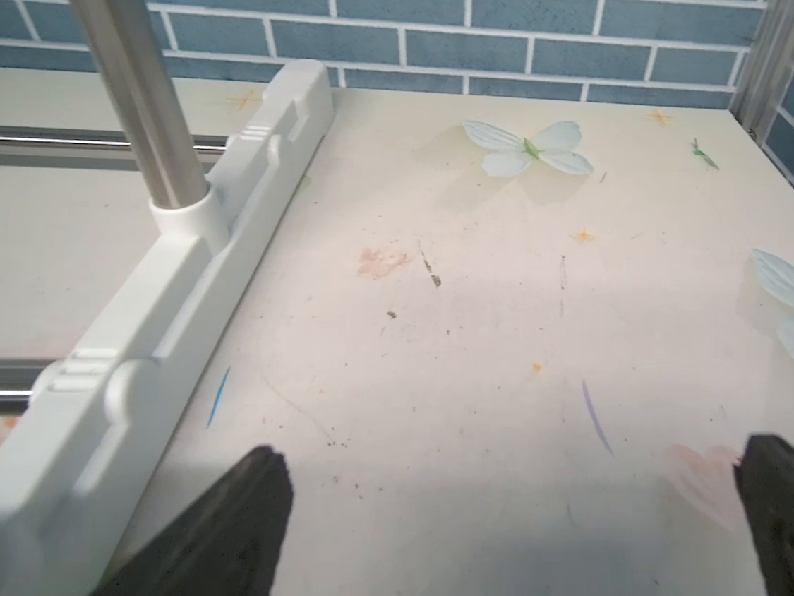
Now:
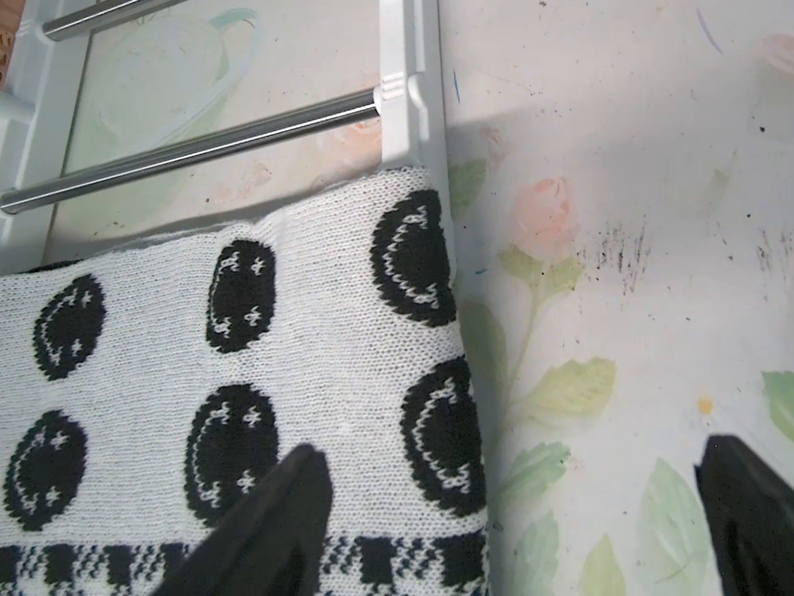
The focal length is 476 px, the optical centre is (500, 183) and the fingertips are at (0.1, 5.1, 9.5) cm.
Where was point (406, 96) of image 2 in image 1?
[97, 393]
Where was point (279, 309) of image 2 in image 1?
out of view
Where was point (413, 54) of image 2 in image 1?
[163, 327]
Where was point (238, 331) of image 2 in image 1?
out of view
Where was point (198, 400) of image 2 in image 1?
out of view
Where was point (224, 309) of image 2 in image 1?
out of view
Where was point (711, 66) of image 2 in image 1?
[597, 469]
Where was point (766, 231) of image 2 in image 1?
out of view
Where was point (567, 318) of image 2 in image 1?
out of view
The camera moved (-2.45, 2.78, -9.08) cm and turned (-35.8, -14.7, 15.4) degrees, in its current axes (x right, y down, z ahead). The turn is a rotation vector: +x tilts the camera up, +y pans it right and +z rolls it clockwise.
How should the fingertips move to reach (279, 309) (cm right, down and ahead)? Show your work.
In image 1: out of view, so can't triangulate
Estimated depth ≈ 26.8 cm
Right of the camera ≈ -12.5 cm
Down from the camera ≈ 6.6 cm
Offset = (right, down, depth) - fingertips = (-12.5, 6.6, 26.8) - (0.1, 5.1, 9.5) = (-12.6, 1.5, 17.3) cm
Between the fingers? no
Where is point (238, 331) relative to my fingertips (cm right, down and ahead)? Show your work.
In image 1: out of view, so can't triangulate
Estimated depth ≈ 27.6 cm
Right of the camera ≈ -15.3 cm
Down from the camera ≈ 8.0 cm
Offset = (right, down, depth) - fingertips = (-15.3, 8.0, 27.6) - (0.1, 5.1, 9.5) = (-15.4, 2.9, 18.1) cm
Between the fingers? no
